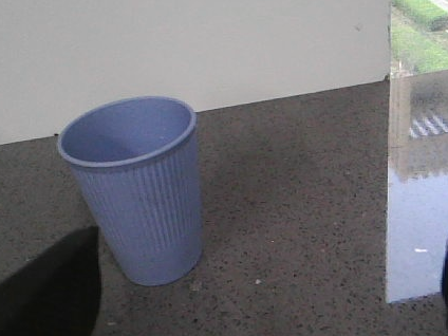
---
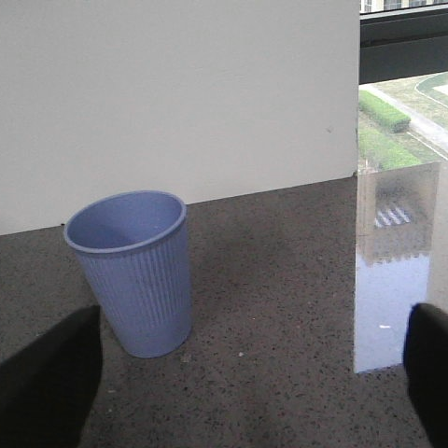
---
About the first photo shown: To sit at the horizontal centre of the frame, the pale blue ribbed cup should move right.
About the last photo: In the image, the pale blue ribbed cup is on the left.
